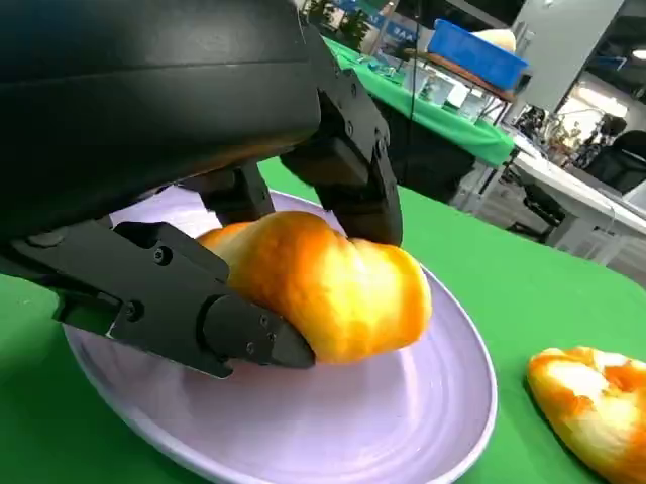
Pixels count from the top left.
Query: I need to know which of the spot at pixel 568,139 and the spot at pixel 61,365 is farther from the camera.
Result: the spot at pixel 568,139
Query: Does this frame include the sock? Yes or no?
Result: no
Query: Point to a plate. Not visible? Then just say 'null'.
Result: 384,424
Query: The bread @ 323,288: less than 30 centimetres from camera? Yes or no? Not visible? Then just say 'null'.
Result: yes
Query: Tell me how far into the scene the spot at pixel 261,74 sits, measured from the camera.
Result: approx. 7.5 centimetres
